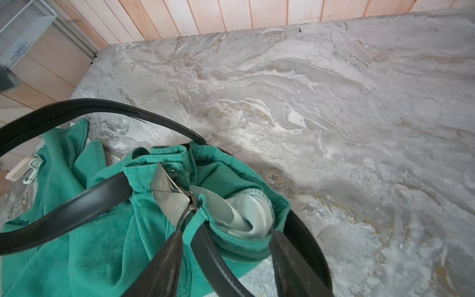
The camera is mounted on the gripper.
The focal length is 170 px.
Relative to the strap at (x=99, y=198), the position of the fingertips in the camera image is lower.
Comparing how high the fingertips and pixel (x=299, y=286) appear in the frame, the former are higher.
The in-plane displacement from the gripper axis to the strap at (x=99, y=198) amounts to 149 mm to the left and 47 mm down.
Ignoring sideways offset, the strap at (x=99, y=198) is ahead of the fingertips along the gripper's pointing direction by 82 mm.
